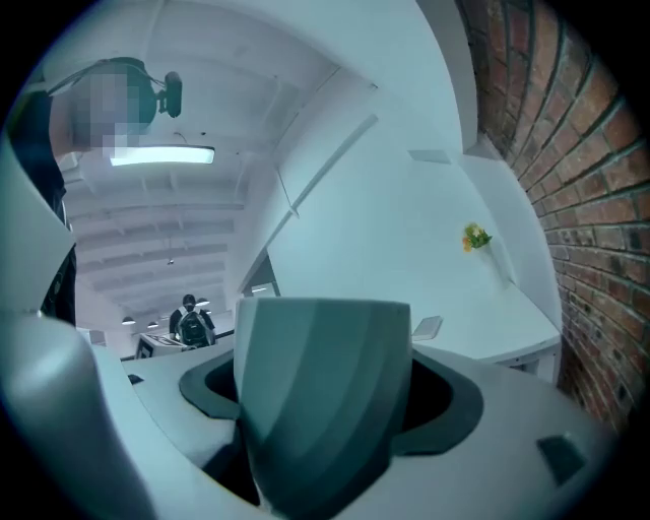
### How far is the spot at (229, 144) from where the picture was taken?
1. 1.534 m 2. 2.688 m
1

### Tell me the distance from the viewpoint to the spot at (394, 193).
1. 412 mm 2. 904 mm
2

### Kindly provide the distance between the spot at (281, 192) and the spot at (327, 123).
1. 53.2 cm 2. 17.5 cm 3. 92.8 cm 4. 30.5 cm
3

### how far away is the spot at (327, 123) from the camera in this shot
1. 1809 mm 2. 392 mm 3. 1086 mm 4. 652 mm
3

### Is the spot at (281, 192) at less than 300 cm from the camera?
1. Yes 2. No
1

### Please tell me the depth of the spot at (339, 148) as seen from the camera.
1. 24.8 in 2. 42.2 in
2

